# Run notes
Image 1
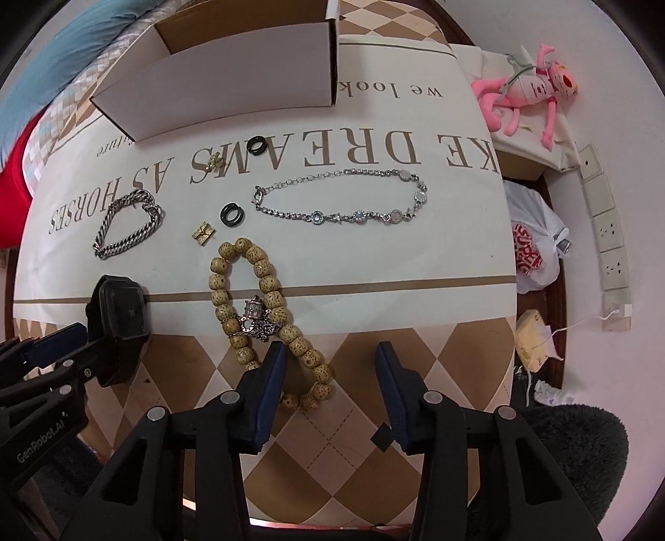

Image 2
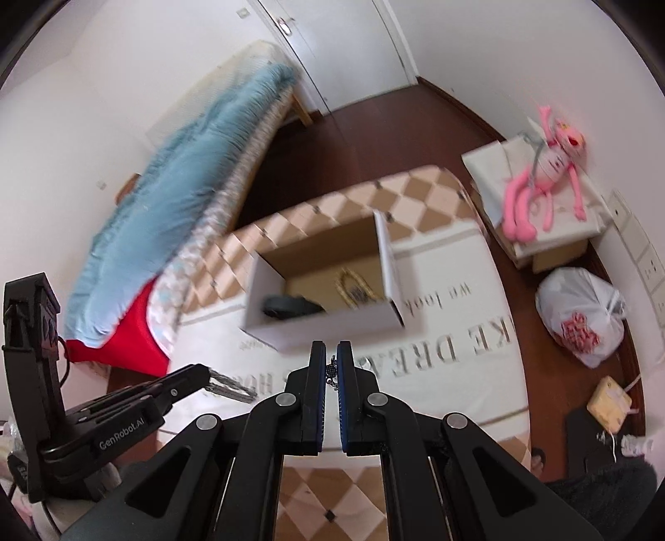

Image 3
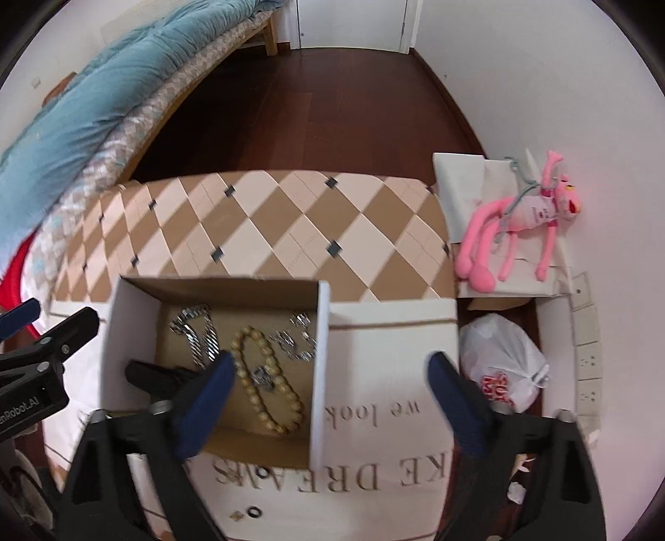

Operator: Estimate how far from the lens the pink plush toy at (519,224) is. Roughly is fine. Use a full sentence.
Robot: The camera depth at the pink plush toy at (519,224) is 51 cm.
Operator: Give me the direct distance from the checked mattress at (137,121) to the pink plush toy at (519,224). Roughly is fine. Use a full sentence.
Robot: Taking depth into account, the checked mattress at (137,121) and the pink plush toy at (519,224) are 98 cm apart.
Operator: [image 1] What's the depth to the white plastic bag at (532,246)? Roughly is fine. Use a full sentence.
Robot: Measured from the camera, the white plastic bag at (532,246) is 39 cm away.
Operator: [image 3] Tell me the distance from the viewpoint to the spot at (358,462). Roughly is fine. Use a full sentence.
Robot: The camera sees the spot at (358,462) at a depth of 18 cm.
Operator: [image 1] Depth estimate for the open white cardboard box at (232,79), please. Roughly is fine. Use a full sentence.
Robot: From the lens, the open white cardboard box at (232,79) is about 11 cm away.
